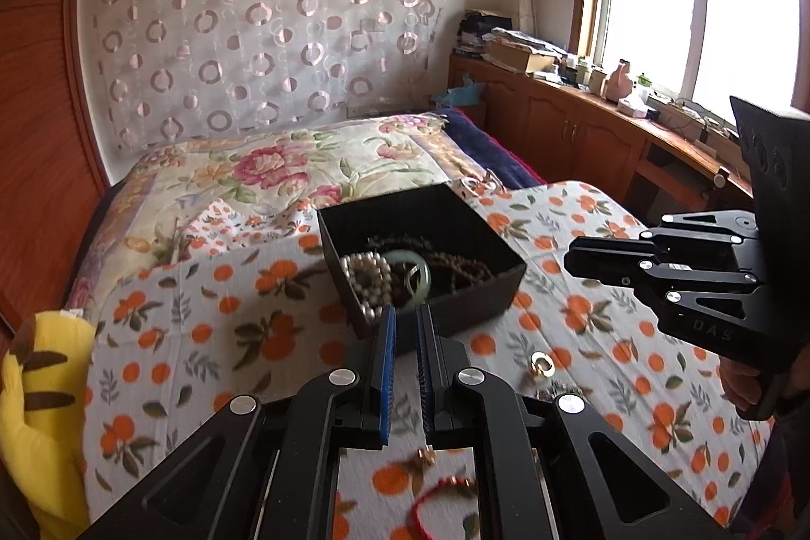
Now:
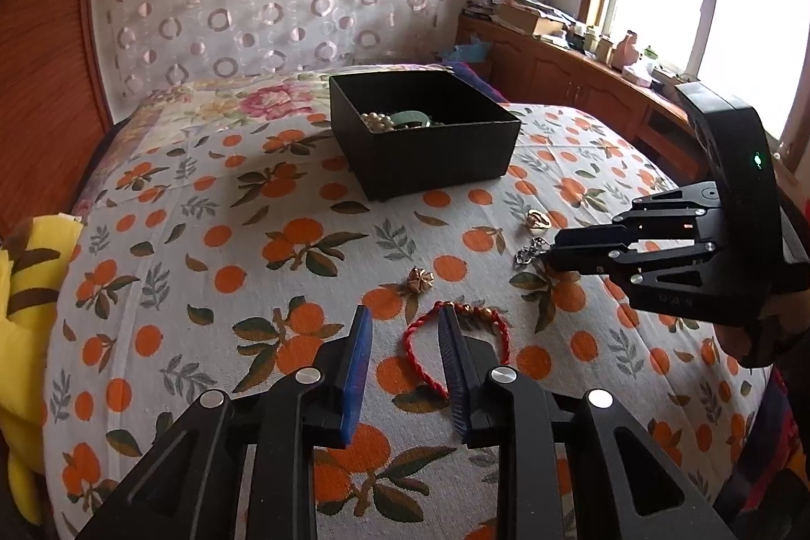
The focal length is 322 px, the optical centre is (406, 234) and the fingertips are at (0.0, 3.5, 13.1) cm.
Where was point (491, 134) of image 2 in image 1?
[494, 287]
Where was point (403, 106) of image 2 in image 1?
[399, 229]
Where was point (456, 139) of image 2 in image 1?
[459, 305]
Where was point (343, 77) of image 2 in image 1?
[330, 207]
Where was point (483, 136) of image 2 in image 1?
[486, 292]
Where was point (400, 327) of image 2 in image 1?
[408, 501]
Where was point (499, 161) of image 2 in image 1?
[503, 303]
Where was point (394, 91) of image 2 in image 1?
[388, 215]
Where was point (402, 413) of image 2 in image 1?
out of view
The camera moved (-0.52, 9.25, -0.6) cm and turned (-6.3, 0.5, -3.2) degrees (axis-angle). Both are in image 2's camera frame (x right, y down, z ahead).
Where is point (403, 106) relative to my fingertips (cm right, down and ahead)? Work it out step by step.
Match in image 1: (399, 229)
Lens distortion: too large to triangulate
Estimated depth ≈ 31.6 cm
Right of the camera ≈ -0.3 cm
Down from the camera ≈ -13.3 cm
Offset = (right, down, depth) - fingertips = (-0.3, -13.3, 31.6) - (0.0, 3.5, 13.1) = (-0.3, -16.8, 18.5) cm
Between the fingers? no
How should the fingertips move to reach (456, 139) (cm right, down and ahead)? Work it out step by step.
Match in image 1: (459, 305)
Lens distortion: small
Corrected for the turn = (459, 305) rotated by (6.3, -0.5, 3.2) degrees = (452, 271)
Shift in y = 271 - 139 = 132 px
Pixels from centre = 271 - 234 = 37 px
Depth = (focal length * move down - pixels from centre * move ahead) / shift = (322 * 9.25 - 37 * (-0.6)) / 132 = (2978.5 - (-22.2)) / 132 = 3000.7 / 132 = 22.7 cm
Right of the camera ≈ 3.7 cm
Down from the camera ≈ -7.0 cm
Offset = (right, down, depth) - fingertips = (3.7, -7.0, 22.7) - (0.0, 3.5, 13.1) = (3.7, -10.5, 9.6) cm
Between the fingers? no
